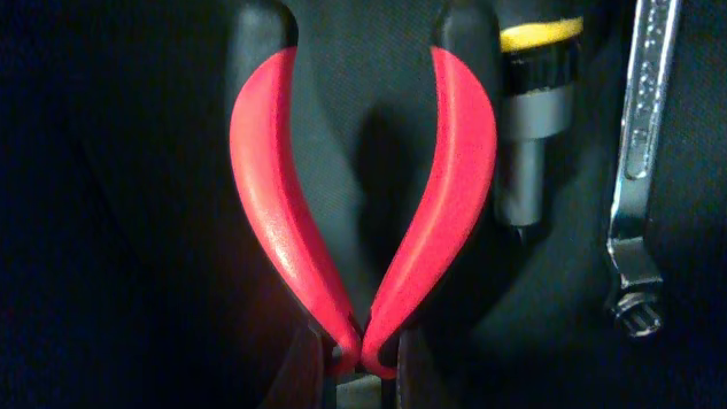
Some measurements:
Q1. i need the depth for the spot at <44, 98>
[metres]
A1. ~0.094m

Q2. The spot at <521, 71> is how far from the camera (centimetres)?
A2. ~8.0cm

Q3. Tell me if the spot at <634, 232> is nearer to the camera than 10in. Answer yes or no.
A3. yes

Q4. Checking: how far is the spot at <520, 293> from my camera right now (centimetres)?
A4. ~11.6cm

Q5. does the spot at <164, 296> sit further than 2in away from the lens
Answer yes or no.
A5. yes

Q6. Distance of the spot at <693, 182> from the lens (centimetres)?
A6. ~10.8cm

